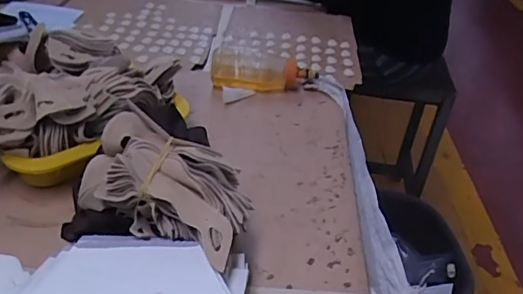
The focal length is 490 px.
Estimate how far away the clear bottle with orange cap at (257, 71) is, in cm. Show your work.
Edge pixels: (211, 65), (318, 76)
Real span: about 15.1 cm
Span in pixels = sqrt((318 - 211)^2 + (76 - 65)^2) = 108 px
Distance = focal length * real span / span in pixels = 490 * 15.1 / 108 = 68.5 cm
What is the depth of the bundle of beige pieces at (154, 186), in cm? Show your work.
Edge pixels: (93, 157), (243, 231)
Real span: about 13.8 cm
Span in pixels = sqrt((243 - 93)^2 + (231 - 157)^2) = 167 px
Distance = focal length * real span / span in pixels = 490 * 13.8 / 167 = 40.5 cm
